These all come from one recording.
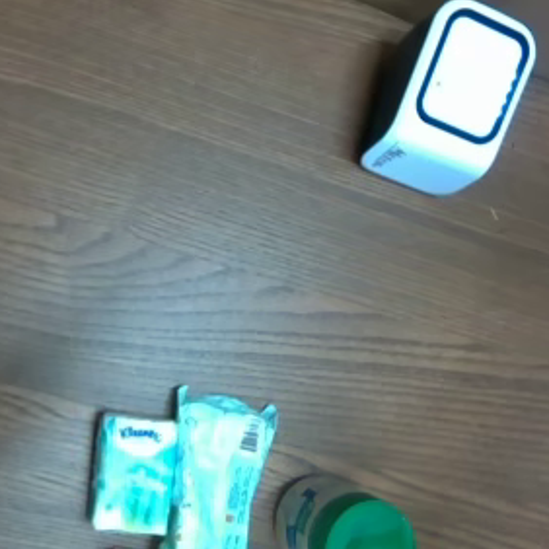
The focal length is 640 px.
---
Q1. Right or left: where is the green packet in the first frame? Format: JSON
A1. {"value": "left"}

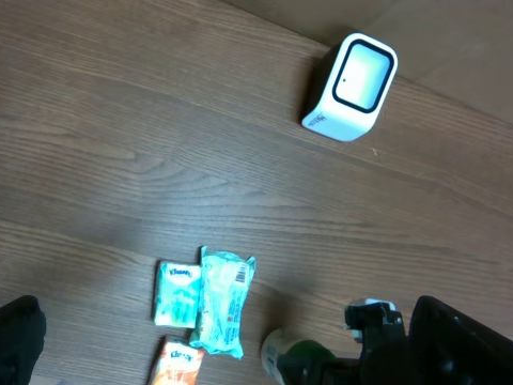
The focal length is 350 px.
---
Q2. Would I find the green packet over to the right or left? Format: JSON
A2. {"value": "left"}

